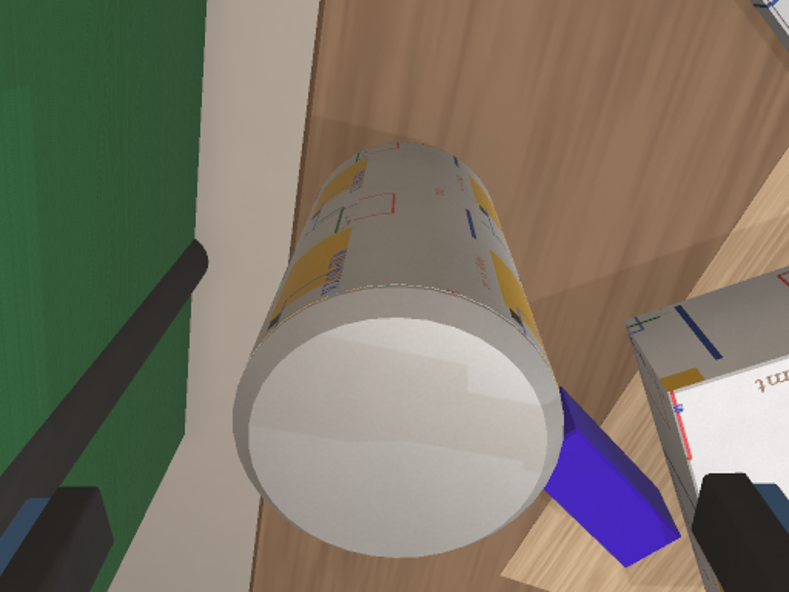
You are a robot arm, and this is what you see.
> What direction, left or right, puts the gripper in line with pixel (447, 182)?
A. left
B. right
B
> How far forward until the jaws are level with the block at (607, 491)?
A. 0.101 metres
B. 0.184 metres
A
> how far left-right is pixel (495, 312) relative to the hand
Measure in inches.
0.7 inches to the right.
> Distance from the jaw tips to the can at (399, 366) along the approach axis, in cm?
1.1 centimetres.
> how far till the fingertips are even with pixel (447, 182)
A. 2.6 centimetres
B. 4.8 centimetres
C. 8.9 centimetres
C
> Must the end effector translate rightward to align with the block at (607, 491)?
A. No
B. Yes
B
